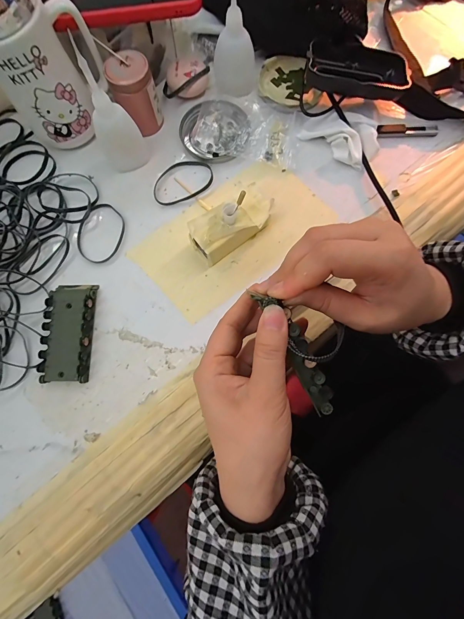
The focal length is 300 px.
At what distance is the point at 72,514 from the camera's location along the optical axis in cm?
25.3

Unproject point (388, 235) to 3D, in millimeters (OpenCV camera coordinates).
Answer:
(91, -43, 173)

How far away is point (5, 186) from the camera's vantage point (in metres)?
0.327

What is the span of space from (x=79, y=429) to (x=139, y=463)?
0.067 meters

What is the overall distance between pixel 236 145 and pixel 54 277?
24.4 centimetres

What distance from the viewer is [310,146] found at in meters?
0.335

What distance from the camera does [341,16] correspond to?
0.329 metres

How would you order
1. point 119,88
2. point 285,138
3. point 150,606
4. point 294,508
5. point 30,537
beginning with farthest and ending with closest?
point 150,606 → point 285,138 → point 119,88 → point 30,537 → point 294,508

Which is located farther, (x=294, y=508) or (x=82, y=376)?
(x=82, y=376)

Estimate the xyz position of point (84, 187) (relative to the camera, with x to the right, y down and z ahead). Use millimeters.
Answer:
(-163, -135, 328)

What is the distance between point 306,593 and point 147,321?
251mm

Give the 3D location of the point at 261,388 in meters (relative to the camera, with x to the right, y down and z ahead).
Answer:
(0.018, 0.047, 0.178)

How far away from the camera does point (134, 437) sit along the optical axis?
267 millimetres

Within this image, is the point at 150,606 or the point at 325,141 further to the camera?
the point at 150,606

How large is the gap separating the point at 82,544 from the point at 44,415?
11.5 centimetres

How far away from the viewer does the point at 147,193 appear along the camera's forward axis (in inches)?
12.96

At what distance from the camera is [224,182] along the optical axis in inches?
13.01

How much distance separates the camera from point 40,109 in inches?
11.52

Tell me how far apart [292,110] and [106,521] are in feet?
1.509

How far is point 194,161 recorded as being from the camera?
335 millimetres

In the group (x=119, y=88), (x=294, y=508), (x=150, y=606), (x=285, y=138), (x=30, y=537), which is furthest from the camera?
(x=150, y=606)

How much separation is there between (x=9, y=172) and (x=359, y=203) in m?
0.392
